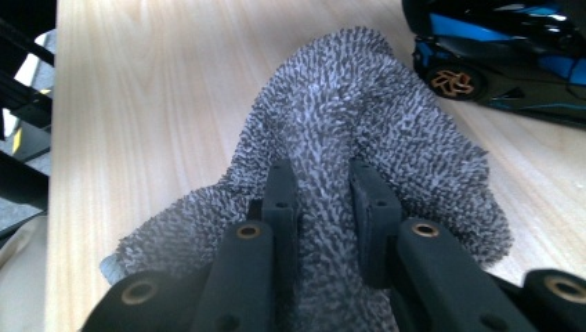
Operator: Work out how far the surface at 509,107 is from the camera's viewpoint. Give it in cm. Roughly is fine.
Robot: about 12 centimetres
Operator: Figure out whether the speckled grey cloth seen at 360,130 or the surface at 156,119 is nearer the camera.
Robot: the speckled grey cloth seen at 360,130
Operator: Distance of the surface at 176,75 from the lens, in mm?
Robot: about 188 millimetres
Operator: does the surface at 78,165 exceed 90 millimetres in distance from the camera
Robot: yes
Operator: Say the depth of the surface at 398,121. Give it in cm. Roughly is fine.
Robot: about 9 centimetres
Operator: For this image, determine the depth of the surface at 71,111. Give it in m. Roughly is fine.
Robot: about 0.20 metres
